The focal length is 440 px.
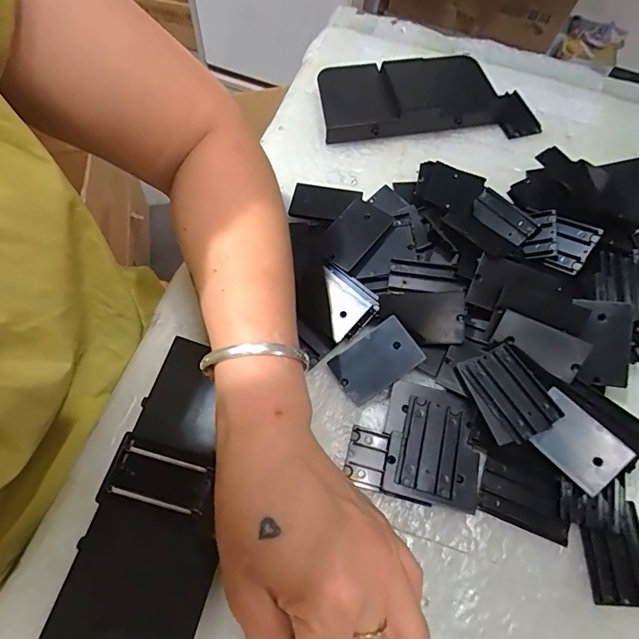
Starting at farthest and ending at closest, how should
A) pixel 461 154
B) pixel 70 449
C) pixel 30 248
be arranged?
pixel 461 154 > pixel 70 449 > pixel 30 248

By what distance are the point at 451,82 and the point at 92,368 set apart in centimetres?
39.5

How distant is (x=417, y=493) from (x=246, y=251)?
171 mm

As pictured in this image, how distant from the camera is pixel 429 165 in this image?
1.223 feet

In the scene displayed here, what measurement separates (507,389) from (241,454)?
0.558ft

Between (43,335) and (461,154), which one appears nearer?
(43,335)

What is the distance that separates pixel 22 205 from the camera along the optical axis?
19.1 centimetres

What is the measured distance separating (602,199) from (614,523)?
0.733 ft

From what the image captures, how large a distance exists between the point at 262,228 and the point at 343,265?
0.08 meters

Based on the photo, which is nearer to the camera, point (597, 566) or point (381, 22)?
point (597, 566)

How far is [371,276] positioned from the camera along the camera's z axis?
1.041ft

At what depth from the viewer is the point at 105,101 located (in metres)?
0.21

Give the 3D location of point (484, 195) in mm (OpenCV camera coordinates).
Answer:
(129, -97, 346)

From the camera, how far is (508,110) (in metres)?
0.43

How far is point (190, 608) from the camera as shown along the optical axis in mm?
220

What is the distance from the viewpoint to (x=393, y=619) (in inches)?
7.25

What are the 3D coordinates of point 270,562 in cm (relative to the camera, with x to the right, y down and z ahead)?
(-1.9, 9.3, 16.9)

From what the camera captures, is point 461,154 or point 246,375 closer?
point 246,375

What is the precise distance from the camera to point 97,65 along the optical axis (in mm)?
202

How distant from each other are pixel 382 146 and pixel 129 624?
386 millimetres

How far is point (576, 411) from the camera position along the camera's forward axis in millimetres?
270

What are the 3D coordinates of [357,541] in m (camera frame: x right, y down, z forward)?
(0.015, 0.088, 0.175)

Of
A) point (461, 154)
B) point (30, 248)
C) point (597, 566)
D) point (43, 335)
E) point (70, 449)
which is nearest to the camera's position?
point (30, 248)
